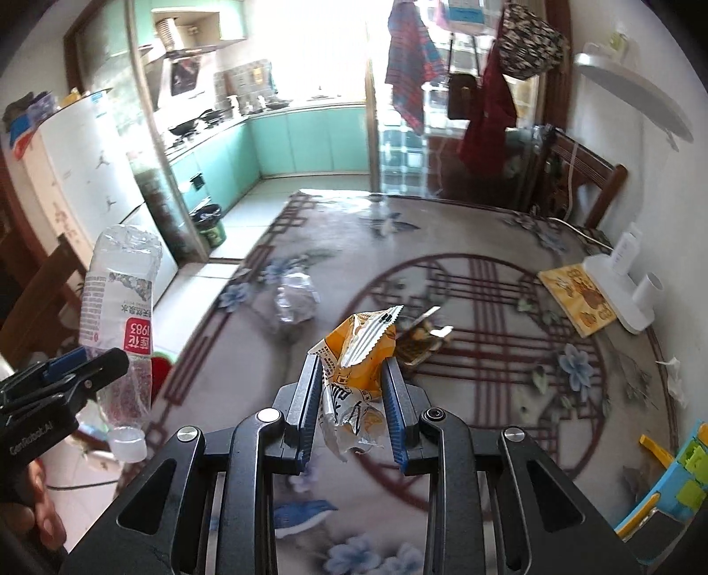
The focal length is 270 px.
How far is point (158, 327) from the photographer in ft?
4.629

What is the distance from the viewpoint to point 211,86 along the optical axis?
213.8 cm

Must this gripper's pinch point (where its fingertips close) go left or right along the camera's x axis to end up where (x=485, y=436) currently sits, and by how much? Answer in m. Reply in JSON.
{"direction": "right", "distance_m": 0.040}

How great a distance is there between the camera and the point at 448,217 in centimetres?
56.8

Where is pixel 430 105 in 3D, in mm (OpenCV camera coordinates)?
(308, -698, 822)

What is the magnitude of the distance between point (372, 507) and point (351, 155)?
2.670m

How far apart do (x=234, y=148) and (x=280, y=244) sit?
7.458ft

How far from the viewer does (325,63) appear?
2100 millimetres

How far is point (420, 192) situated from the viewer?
117.2 centimetres

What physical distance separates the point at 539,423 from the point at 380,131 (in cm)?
110.5

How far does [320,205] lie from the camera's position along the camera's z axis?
2.102 feet

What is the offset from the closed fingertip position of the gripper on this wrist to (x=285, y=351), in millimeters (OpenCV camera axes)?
(-90, 49, 236)

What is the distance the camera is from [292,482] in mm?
241

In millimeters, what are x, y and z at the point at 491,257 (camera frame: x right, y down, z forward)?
(272, -63, 466)

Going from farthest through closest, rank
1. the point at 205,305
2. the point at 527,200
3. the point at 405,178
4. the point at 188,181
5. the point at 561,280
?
the point at 188,181
the point at 205,305
the point at 405,178
the point at 527,200
the point at 561,280

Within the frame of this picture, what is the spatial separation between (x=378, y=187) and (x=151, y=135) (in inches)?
54.13

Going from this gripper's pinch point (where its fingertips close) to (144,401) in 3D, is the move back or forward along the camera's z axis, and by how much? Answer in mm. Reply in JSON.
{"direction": "forward", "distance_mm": 21}

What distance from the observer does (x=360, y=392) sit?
10.7cm

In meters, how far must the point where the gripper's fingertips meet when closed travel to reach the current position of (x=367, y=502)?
0.210

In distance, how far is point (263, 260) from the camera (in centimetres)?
51.0

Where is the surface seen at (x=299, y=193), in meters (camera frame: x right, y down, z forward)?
(-0.133, -0.261, 0.692)

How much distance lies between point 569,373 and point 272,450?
1.359 feet

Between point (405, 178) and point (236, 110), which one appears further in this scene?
point (236, 110)

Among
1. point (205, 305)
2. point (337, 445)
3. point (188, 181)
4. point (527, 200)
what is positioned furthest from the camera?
point (188, 181)

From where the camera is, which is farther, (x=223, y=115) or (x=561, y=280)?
(x=223, y=115)

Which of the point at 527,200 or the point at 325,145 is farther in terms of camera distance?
the point at 325,145

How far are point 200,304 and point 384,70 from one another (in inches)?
62.42
